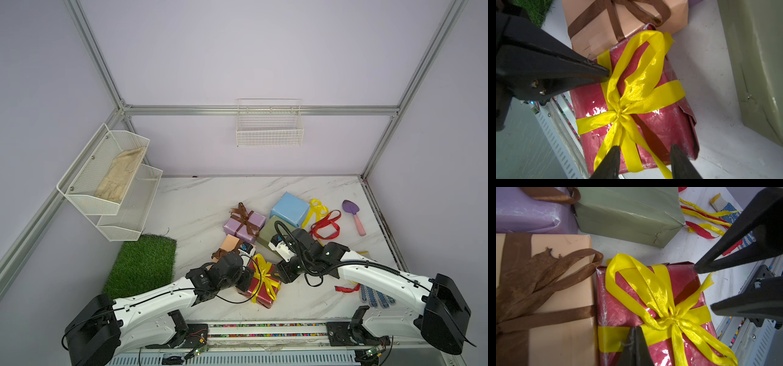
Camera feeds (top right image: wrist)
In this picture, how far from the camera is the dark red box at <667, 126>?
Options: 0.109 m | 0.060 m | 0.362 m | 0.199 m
0.109 m

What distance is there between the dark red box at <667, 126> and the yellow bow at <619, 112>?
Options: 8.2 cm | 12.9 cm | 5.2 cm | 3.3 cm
5.2 cm

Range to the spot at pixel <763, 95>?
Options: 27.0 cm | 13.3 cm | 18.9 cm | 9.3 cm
9.3 cm

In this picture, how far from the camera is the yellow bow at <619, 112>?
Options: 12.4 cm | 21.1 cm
12.4 cm

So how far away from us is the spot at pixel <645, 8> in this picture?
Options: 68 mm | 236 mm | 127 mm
127 mm

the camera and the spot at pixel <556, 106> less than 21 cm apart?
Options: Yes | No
No

